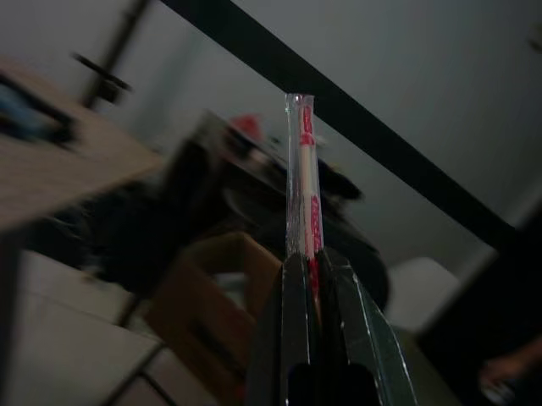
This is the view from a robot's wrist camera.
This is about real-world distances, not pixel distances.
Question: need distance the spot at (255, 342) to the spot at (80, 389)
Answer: Around 39.2 inches

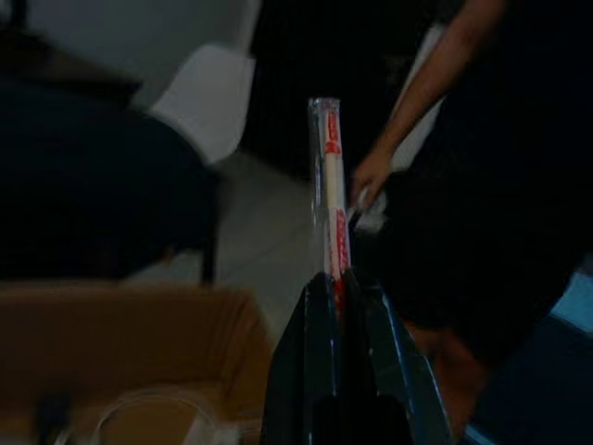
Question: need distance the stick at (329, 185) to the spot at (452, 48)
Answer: Around 24.9 inches

